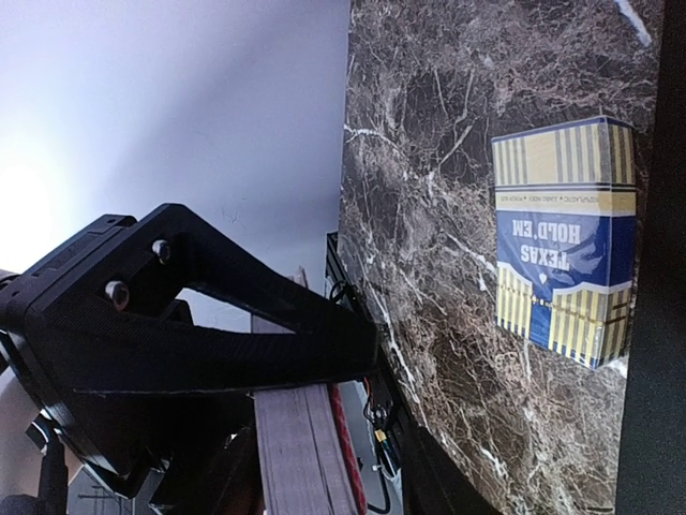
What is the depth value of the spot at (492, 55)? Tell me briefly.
The estimated depth of the spot at (492, 55) from the camera is 16.6 centimetres.
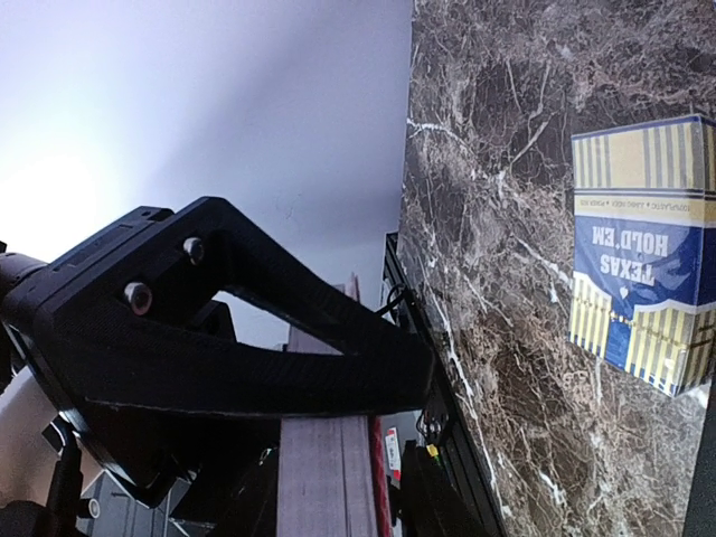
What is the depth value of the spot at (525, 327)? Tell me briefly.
The estimated depth of the spot at (525, 327) from the camera is 22.1 centimetres.
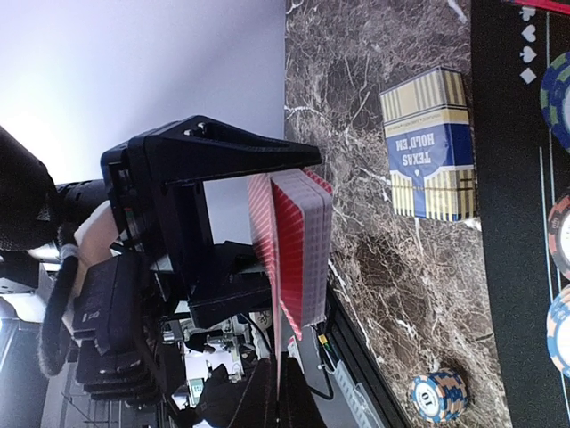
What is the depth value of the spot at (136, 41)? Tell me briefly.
The estimated depth of the spot at (136, 41) from the camera is 41.2 centimetres.
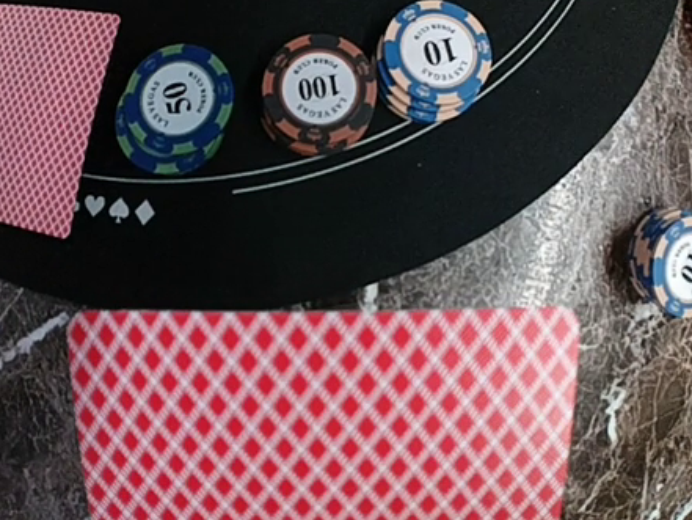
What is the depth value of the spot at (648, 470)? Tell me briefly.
The estimated depth of the spot at (648, 470) from the camera is 21.7 centimetres.
